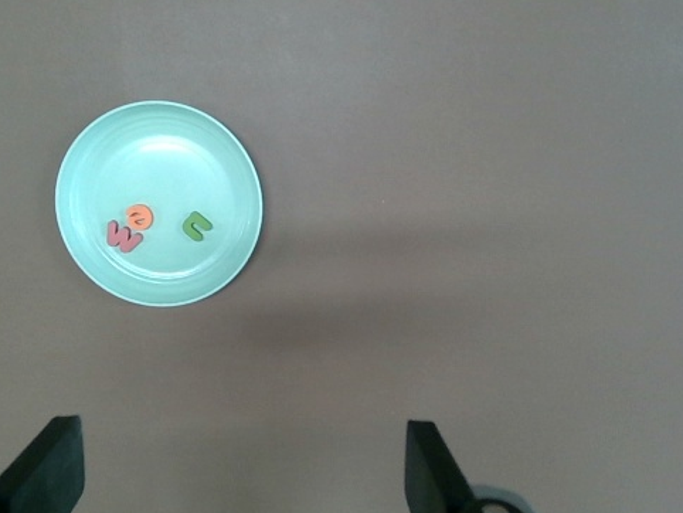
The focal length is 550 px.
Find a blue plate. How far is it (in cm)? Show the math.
Location: (157, 187)
Edges: (55, 203), (261, 203)
Size in the image = 261 - 55 = 206 px
Real size ≈ 19.8 cm
Distance from the camera = focal length · real size / size in the image = 550 · 19.8 / 206 = 52.9 cm
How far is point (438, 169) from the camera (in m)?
0.540
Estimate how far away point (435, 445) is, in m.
0.130
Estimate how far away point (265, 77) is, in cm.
52.7
